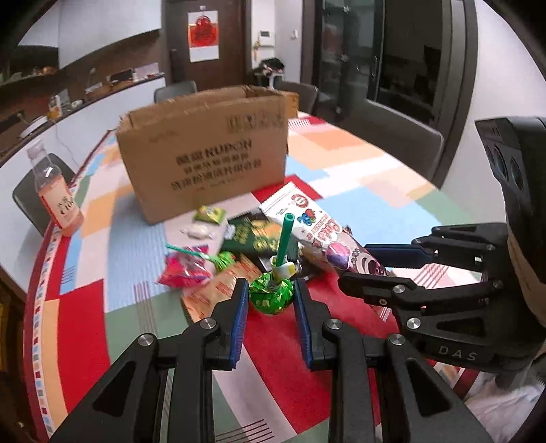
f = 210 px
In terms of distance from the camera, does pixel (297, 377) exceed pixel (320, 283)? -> No
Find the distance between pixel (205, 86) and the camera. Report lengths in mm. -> Approximately 1915 millimeters
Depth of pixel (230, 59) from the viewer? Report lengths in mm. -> Approximately 1790 millimeters
